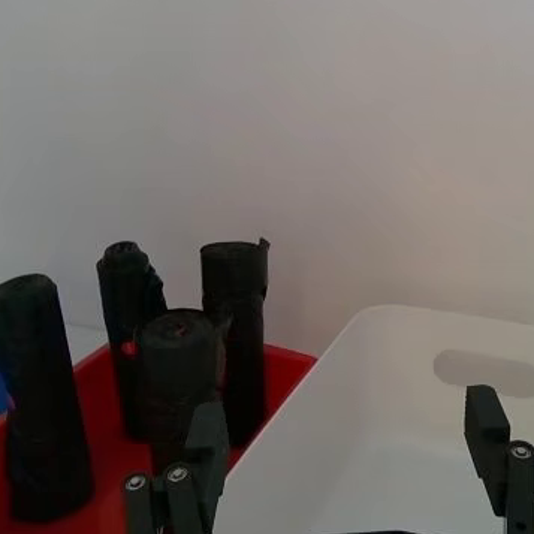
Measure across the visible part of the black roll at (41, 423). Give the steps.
Physical size ~ 16.0 cm
Edge pixels: (22, 277), (54, 517)
Size in pixels = sqrt((54 - 22)**2 + (517 - 277)**2) = 242 px
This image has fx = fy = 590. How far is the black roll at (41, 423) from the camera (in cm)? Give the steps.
Distance = focal length * physical size / size in pixels = 590 * 16.0 / 242 = 39.0 cm
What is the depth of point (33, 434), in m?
0.37
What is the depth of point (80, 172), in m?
0.59
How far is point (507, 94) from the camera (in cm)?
45.0
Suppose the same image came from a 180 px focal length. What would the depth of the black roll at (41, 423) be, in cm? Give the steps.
Distance = focal length * physical size / size in pixels = 180 * 16.0 / 242 = 11.9 cm
